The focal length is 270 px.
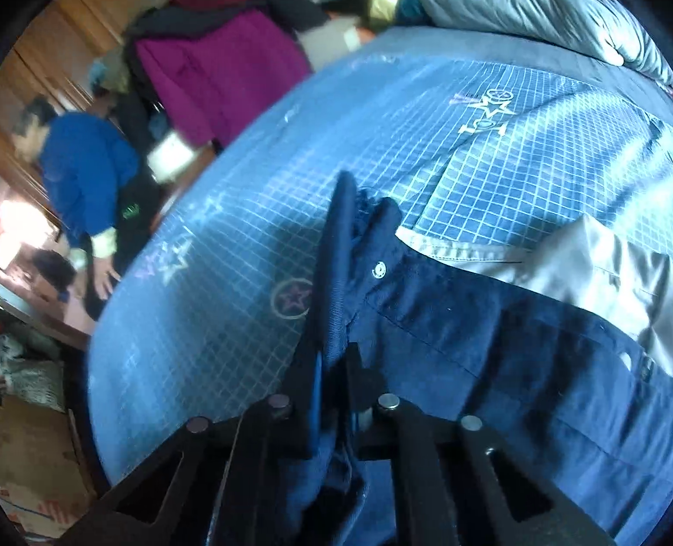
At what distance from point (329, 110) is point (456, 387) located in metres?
0.344

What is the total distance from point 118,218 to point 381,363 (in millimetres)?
801

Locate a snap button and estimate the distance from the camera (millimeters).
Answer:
(379, 269), 150 millimeters

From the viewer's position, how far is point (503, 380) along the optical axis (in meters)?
0.103

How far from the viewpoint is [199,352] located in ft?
0.594

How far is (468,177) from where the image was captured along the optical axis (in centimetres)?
17.4

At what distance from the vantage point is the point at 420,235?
165mm

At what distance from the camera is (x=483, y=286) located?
0.132 metres

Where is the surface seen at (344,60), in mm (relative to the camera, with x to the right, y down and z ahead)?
(20, -486, 465)

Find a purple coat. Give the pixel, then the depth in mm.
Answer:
(222, 72), 536 mm

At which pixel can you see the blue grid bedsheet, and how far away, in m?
(508,158), 0.169 m

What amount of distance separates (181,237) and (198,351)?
168 mm

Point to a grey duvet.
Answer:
(530,20)

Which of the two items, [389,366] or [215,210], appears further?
[215,210]

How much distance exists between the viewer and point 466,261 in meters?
0.145

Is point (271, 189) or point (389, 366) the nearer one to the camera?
point (389, 366)

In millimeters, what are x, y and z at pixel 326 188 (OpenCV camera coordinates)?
(-8, -72, 220)

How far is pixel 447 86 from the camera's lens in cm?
26.1

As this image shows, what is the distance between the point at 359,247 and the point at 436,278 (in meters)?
0.048

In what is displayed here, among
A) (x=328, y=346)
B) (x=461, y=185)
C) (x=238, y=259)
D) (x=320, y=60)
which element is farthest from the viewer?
(x=320, y=60)

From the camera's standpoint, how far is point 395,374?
0.123 metres
